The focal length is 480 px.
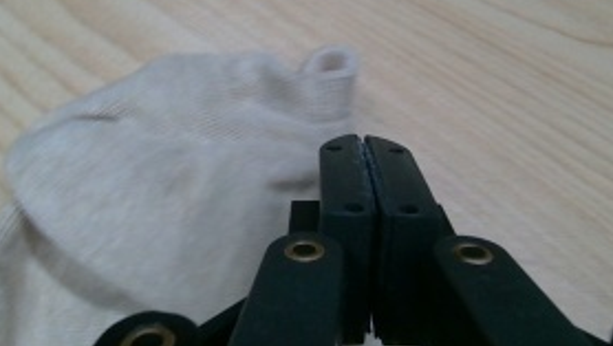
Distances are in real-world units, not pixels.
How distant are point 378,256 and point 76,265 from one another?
60 millimetres

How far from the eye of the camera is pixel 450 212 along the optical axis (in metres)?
0.133

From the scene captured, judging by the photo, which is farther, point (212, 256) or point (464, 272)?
point (212, 256)

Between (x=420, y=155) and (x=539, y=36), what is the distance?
7.2cm

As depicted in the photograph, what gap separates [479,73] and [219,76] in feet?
0.282

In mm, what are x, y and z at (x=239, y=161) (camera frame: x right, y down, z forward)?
(-16, -3, 112)

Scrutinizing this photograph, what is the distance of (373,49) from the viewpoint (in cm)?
15.7

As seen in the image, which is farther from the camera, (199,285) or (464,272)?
(199,285)

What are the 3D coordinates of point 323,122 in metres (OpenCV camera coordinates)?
(0.004, -0.014, 0.128)

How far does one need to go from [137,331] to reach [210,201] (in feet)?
0.148

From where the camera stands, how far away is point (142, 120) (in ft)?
0.388

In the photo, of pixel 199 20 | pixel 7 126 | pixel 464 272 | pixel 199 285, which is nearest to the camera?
pixel 464 272

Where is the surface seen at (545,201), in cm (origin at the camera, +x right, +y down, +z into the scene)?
(7.0, 0.8, 13.8)

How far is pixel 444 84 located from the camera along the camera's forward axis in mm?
154

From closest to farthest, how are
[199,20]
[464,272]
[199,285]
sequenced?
[464,272], [199,285], [199,20]

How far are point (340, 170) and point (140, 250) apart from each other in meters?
0.044

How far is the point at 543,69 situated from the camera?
0.161 m

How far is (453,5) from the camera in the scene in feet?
0.558

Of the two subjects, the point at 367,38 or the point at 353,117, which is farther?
the point at 367,38

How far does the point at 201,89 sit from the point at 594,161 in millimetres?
121

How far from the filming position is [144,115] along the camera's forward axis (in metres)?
0.119

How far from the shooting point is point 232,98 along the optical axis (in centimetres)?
12.6

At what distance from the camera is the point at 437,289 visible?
0.070 meters
